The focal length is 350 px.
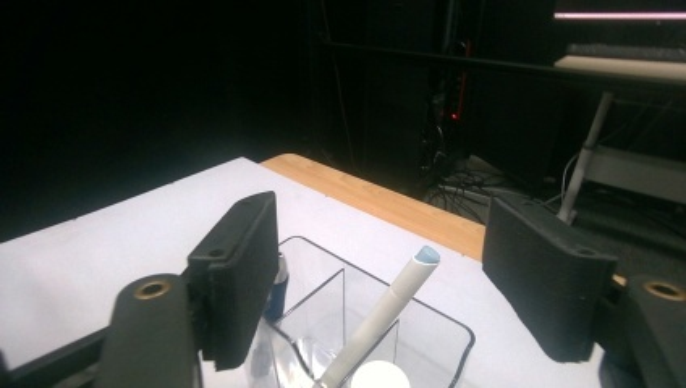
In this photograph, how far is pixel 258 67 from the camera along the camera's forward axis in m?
1.099

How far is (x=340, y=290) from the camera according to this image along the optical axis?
0.220m

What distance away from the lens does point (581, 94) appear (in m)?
1.416

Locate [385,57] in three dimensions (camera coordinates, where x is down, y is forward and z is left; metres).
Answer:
(-0.465, 1.198, -0.146)

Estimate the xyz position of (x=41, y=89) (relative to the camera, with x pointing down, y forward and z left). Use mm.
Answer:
(-190, 638, 551)

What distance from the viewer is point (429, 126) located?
177.8 cm

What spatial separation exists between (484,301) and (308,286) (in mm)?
178

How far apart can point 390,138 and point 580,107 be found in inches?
30.97

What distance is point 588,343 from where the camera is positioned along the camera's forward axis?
72 mm

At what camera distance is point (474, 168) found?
212.5 centimetres

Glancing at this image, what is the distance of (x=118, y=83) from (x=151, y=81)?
0.245 ft

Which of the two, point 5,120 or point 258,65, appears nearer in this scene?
point 5,120

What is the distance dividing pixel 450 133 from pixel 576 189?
2.324ft

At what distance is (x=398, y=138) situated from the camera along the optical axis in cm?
161.7

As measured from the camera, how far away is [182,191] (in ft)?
1.639

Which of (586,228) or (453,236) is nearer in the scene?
(453,236)

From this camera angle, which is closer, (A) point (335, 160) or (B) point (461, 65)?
(B) point (461, 65)
